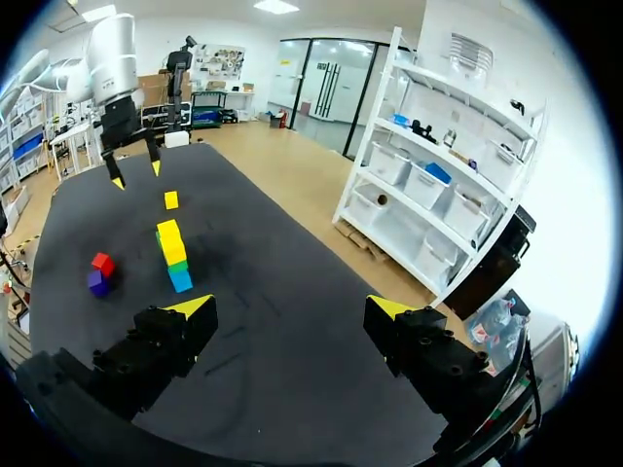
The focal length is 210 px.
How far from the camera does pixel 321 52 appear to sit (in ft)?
9.089

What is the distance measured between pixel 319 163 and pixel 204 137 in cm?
187.7

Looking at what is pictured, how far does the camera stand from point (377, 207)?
1449 mm

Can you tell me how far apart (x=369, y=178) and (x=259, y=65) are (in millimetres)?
3781

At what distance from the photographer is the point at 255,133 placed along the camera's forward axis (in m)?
3.354

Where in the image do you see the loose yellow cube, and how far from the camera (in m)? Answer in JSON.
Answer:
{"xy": [170, 199], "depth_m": 0.408}

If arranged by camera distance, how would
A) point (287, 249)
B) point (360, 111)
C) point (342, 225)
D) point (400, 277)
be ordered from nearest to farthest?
point (287, 249) < point (400, 277) < point (342, 225) < point (360, 111)

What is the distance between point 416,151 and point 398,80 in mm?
652

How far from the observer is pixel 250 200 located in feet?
1.688

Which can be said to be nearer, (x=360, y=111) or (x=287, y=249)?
(x=287, y=249)

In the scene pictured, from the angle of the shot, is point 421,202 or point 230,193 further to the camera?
point 421,202

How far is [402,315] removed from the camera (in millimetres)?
78

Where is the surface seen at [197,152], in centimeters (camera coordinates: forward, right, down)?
(68.4, -38.4, -28.5)

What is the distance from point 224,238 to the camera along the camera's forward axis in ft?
1.291

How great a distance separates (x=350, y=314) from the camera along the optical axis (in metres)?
0.321

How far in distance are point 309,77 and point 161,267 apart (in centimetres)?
418.8

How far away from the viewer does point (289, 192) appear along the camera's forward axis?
206.5 centimetres

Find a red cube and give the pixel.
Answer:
(103,263)

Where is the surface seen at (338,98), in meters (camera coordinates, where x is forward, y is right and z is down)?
(3.064, 0.709, -2.248)

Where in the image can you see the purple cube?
[97, 283]
